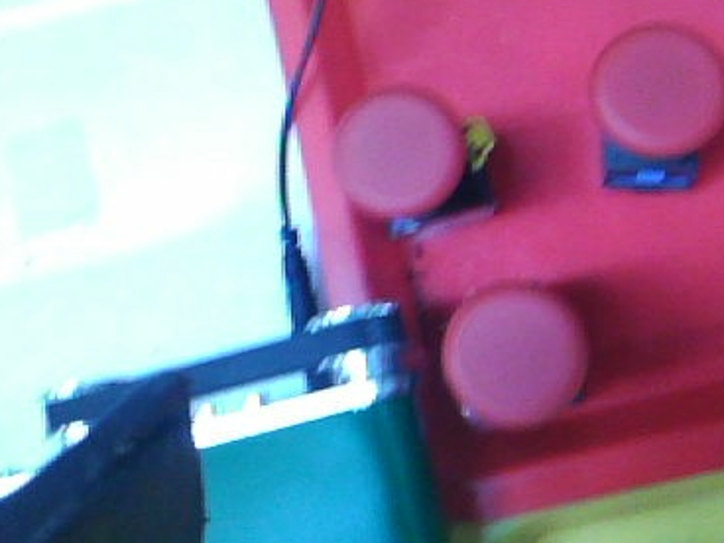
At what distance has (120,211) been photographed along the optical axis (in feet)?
1.192

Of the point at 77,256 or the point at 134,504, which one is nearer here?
the point at 134,504

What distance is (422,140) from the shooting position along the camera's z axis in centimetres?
26.2

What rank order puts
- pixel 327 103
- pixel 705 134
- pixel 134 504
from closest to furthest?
pixel 134 504 → pixel 705 134 → pixel 327 103

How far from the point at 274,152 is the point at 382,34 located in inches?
2.30

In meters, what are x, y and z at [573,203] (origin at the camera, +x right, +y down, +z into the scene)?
(0.073, -0.023, 0.329)

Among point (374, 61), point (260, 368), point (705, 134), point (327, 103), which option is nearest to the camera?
point (705, 134)

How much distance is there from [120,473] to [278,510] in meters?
0.179

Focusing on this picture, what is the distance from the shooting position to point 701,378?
0.314 metres

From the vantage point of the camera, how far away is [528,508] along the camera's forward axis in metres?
0.293

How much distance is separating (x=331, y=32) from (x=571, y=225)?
0.107 meters

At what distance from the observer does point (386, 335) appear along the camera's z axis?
0.889ft

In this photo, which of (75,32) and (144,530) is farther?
(75,32)

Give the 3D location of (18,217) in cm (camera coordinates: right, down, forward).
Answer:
(-12.5, -2.1, 37.1)

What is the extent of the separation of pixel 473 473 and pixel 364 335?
2.45 inches

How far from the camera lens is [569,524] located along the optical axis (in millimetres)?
318

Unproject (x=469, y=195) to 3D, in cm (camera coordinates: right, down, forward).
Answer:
(3.4, -2.4, 30.4)

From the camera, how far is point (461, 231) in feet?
1.099

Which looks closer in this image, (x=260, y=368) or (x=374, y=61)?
(x=260, y=368)

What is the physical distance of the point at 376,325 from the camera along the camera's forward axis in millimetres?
270

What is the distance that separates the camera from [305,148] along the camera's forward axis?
32.0 centimetres

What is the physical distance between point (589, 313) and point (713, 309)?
0.041 metres

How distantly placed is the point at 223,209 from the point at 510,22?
0.124 m
